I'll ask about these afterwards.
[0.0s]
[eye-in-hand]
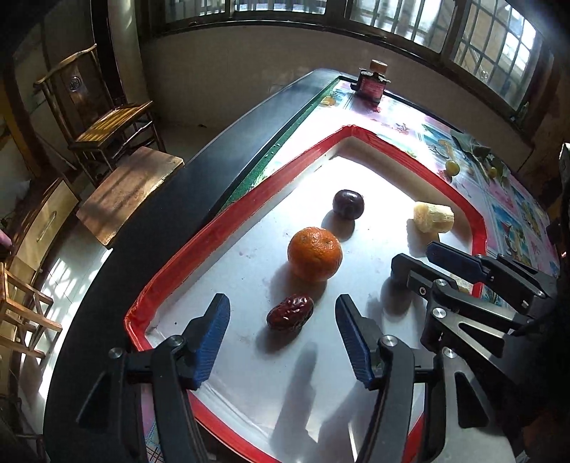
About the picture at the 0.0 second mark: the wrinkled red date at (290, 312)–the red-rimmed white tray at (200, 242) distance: 7.1 centimetres
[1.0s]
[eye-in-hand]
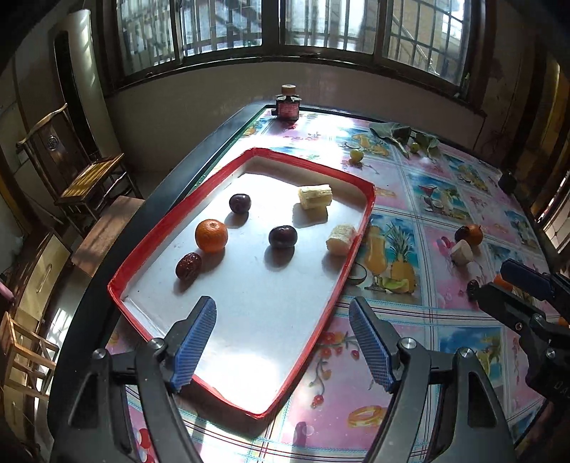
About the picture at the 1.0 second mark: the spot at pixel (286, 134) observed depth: 41.7 centimetres
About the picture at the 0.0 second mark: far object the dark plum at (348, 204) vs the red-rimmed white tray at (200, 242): the dark plum
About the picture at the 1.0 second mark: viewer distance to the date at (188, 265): 20.1 centimetres
